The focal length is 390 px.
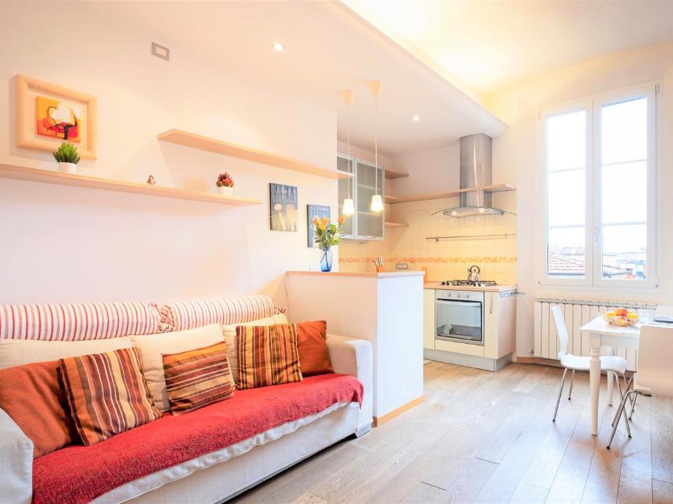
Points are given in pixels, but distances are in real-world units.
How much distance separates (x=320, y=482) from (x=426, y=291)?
2848mm

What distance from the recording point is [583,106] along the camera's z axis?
13.2 feet

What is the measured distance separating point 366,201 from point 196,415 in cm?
345

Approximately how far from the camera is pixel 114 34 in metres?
2.50

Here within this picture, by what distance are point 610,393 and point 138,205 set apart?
3.73m

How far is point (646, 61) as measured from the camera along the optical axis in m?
3.63

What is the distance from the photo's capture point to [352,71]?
3058 millimetres

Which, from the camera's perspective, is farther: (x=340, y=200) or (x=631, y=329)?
(x=340, y=200)

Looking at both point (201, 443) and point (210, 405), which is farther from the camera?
point (210, 405)

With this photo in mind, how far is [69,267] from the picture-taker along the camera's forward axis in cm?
230

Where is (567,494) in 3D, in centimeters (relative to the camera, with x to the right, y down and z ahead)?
(116, 121, 192)

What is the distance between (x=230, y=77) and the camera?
121 inches

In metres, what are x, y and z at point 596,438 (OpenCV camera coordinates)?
(1.69, 1.21, 2.48)

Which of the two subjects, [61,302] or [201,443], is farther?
[61,302]

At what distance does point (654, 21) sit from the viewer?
315cm

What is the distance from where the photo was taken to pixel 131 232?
100 inches

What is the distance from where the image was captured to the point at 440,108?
12.7 feet

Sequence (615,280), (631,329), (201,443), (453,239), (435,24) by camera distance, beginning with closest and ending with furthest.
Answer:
(201,443)
(631,329)
(435,24)
(615,280)
(453,239)

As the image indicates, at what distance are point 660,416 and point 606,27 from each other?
3.18m

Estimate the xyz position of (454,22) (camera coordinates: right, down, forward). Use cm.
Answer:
(97, -189, 319)

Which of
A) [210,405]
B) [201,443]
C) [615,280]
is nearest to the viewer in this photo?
[201,443]

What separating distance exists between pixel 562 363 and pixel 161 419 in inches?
107

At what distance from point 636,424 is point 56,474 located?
3382 millimetres
